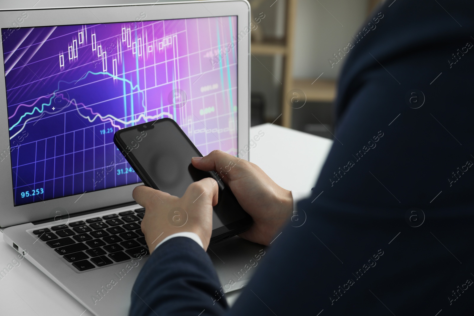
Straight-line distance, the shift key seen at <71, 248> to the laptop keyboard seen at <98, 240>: 3.1cm.
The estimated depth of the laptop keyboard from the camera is 69.7cm.
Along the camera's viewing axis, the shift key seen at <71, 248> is 67.8cm out.
